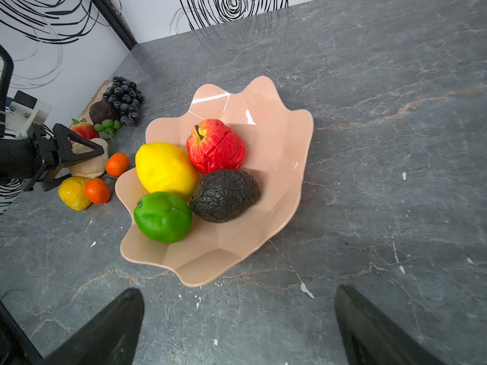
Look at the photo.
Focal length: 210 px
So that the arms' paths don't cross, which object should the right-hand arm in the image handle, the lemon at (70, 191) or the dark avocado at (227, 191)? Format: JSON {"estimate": "the dark avocado"}
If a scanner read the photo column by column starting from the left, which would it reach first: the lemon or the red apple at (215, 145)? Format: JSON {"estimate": "the lemon"}
